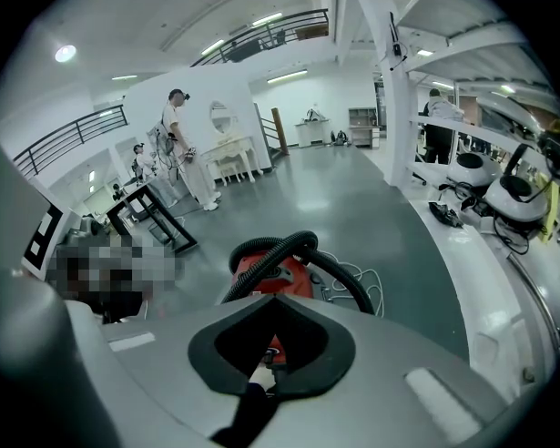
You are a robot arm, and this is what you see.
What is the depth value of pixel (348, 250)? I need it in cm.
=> 84.7 cm.
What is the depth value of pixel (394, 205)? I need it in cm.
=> 104.0 cm.
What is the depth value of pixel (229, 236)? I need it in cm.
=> 130.7 cm.
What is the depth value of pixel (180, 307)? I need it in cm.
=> 76.6 cm.
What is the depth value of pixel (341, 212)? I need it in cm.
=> 117.1 cm.
